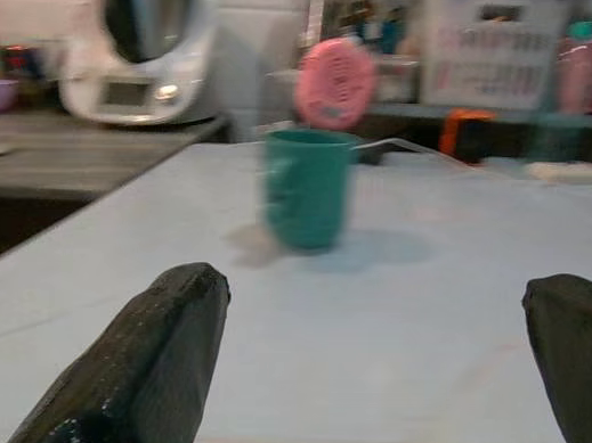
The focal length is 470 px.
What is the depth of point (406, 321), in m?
0.301
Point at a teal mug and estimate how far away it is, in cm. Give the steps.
Location: (299, 188)
Edge pixels: (264, 186), (347, 192)
Size in pixels = sqrt((347 - 264)**2 + (192 - 186)**2) = 83 px
Physical size ~ 6.7 cm
Depth = focal length * physical size / size in pixels = 470 * 6.7 / 83 = 37.9 cm
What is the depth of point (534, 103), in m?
0.828
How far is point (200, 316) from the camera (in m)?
0.083
